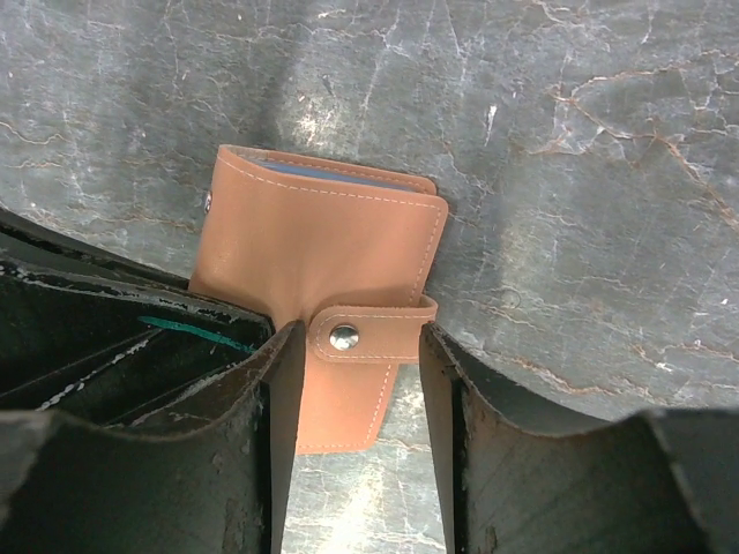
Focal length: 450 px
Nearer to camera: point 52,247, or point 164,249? point 52,247
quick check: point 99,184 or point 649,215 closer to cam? point 649,215
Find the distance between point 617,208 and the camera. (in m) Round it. 0.15m
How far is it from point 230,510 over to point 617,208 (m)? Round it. 0.14m
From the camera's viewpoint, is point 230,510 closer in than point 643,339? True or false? true
